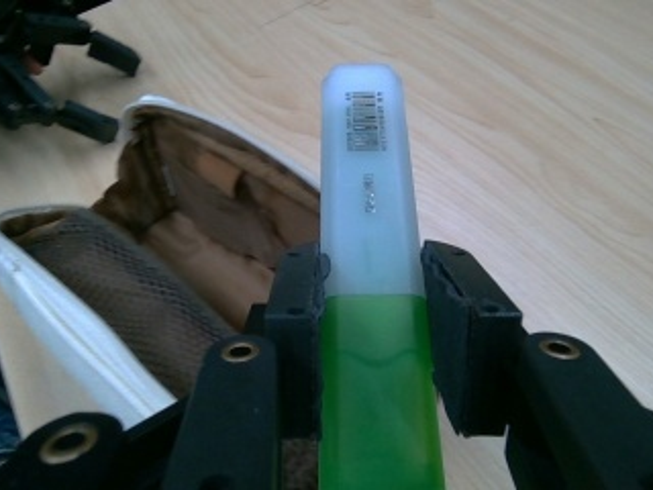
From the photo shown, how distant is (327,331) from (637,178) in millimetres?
294

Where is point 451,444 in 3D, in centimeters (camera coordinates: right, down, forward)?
(6.2, 9.8, 21.6)

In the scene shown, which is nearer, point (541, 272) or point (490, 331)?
point (490, 331)

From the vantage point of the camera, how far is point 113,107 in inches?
14.85

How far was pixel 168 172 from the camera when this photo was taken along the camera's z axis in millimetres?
268

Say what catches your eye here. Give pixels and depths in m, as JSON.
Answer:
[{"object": "highlighter", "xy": [370, 256], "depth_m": 0.092}, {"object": "case", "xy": [107, 295], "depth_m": 0.208}]

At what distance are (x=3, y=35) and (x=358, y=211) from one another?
13.75 inches

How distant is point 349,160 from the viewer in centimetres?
11.3

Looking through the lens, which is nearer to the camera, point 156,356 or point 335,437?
point 335,437

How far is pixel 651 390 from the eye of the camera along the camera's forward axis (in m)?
0.220

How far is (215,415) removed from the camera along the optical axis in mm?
56

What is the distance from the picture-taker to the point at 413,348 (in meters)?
0.081

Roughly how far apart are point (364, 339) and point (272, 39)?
388 millimetres

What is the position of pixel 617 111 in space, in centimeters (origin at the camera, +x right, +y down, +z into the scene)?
(21.4, -9.8, 32.0)

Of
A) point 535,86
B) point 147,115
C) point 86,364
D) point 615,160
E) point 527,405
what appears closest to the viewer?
point 527,405

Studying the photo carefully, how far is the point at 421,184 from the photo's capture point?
30.2 cm

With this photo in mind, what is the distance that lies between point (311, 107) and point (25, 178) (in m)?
0.228

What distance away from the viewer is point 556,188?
0.289m
